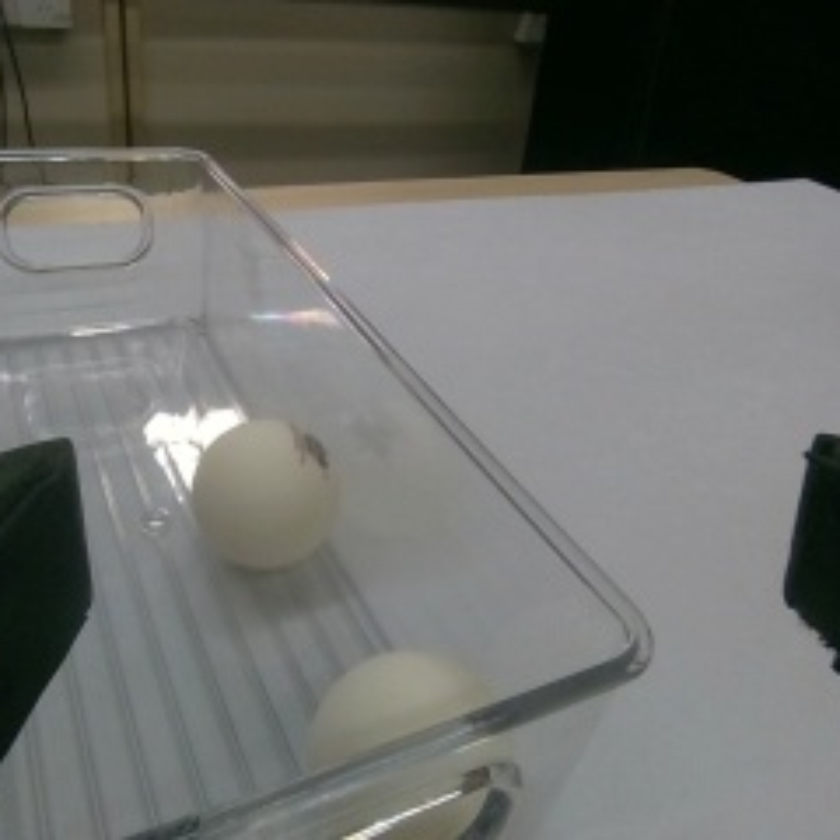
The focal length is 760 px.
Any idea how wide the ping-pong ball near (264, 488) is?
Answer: 37 millimeters
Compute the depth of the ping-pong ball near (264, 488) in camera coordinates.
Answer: 189 millimeters
